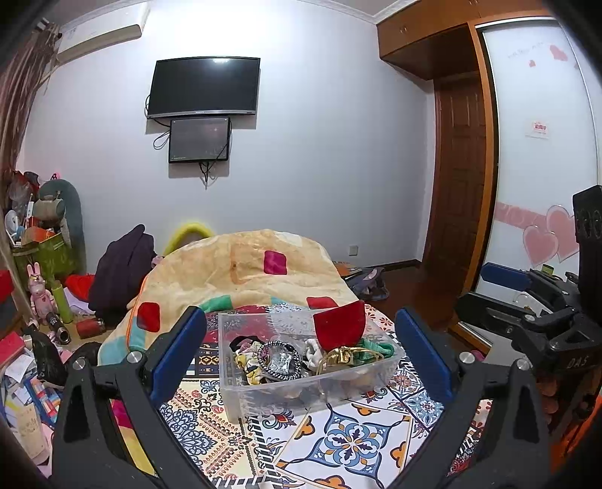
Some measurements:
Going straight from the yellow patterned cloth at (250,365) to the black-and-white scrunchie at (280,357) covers 4.3 cm.
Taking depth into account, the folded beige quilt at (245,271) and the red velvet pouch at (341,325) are 52.2 cm apart.
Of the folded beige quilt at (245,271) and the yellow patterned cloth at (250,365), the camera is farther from the folded beige quilt.
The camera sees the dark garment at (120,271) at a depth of 63.1 cm.
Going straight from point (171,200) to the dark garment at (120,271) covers 85.1 cm.
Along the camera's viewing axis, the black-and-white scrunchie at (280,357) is 28.5 cm out.
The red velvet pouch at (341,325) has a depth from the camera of 29.3 cm.
